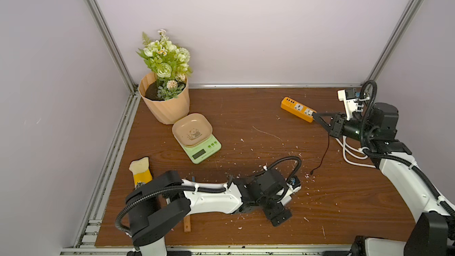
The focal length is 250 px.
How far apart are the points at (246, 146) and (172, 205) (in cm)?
58.5
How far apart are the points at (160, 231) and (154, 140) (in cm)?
63.4
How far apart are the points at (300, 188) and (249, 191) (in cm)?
19.6
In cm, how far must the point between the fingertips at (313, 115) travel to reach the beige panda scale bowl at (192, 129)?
49.4
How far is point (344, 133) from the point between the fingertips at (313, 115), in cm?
11.1
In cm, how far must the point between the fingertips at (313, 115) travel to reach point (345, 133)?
11.1
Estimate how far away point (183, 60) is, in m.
0.95
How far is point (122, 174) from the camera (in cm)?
95.2
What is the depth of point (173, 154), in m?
0.99
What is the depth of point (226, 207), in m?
0.58
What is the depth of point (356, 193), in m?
0.90
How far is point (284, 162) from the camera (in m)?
0.67
